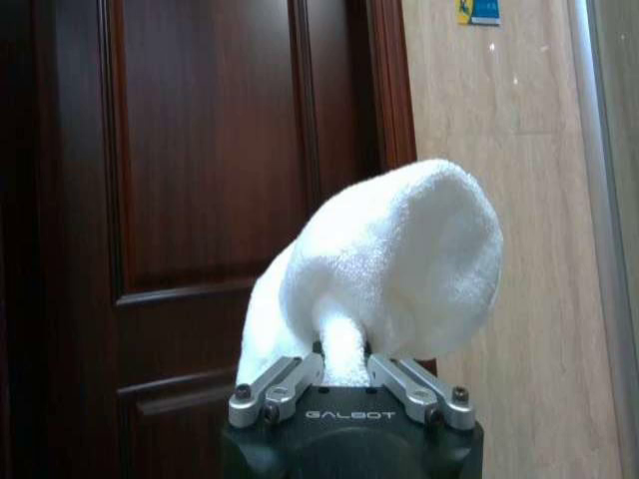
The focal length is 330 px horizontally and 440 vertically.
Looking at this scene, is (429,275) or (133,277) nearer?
(429,275)

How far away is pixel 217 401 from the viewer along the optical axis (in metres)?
0.688

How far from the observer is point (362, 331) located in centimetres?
18.5

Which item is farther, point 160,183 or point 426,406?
point 160,183

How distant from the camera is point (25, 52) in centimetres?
61.6

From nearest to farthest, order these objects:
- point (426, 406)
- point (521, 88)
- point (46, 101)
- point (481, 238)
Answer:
point (426, 406)
point (481, 238)
point (46, 101)
point (521, 88)

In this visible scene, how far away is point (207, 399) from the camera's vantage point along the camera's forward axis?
0.684 metres

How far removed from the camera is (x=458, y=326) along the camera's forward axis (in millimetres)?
211

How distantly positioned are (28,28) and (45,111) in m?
0.117

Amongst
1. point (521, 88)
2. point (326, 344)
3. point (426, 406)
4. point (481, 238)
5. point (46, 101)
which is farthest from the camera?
point (521, 88)

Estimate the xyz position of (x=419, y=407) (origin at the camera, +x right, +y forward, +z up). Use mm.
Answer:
(37, 128, -49)

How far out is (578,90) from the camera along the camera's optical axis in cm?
84.1

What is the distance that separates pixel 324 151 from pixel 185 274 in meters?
0.372

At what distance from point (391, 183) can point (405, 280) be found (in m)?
0.044

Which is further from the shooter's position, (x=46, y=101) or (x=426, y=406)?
(x=46, y=101)

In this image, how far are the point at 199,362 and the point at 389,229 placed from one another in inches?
24.23

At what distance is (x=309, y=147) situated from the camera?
0.763m

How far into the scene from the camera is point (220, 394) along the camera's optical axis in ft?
2.261

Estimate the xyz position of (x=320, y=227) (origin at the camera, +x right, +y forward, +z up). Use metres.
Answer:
(-0.002, 0.197, 0.007)

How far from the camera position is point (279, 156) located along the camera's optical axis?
0.746m

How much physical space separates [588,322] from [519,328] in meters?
0.201

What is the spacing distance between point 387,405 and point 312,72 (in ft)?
2.390

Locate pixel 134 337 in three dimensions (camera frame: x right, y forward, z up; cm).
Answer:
(-38.5, 65.7, -14.6)
